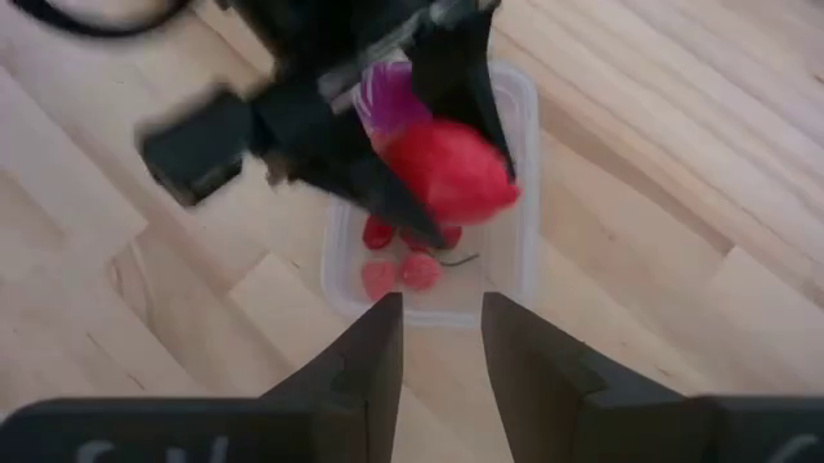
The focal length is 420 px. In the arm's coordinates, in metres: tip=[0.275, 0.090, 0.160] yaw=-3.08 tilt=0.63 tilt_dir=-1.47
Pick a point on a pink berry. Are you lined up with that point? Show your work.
Pink berry: pixel (379, 274)
Going straight down, the gripper lands at: (433, 332)
Gap right in the picture ≈ -0.037 m
Gap up in the picture ≈ 0.038 m
Picture right, in the arm's axes = (cos(yaw), sin(yaw)) = (cos(-3.08), sin(-3.08)) = (-0.998, -0.062)
Picture up, in the arm's axes = (-sin(yaw), cos(yaw)) = (0.062, -0.998)
Move = gap right × picture right + gap up × picture up = -0.037 × (-0.998, -0.062) + 0.038 × (0.062, -0.998) = (0.039, -0.036) m
New position = tip + move = (0.275, 0.090) + (0.039, -0.036) = (0.314, 0.054) m
Length of the move = √(0.039² + (-0.036)²) = 0.053 m
Lined up (within 0.02 m)? 0.053 ≥ 0.02, so no
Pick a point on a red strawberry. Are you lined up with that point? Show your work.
Red strawberry: pixel (421, 270)
Going straight down, the gripper lands at: (433, 332)
Gap right in the picture ≈ -0.008 m
Gap up in the picture ≈ 0.039 m
Picture right, in the arm's axes = (cos(yaw), sin(yaw)) = (cos(-3.08), sin(-3.08)) = (-0.998, -0.062)
Picture up, in the arm's axes = (-sin(yaw), cos(yaw)) = (0.062, -0.998)
Move = gap right × picture right + gap up × picture up = -0.008 × (-0.998, -0.062) + 0.039 × (0.062, -0.998) = (0.010, -0.038) m
New position = tip + move = (0.275, 0.090) + (0.010, -0.038) = (0.285, 0.052) m
Length of the move = √(0.010² + (-0.038)²) = 0.039 m
Lined up (within 0.02 m)? 0.039 ≥ 0.02, so no
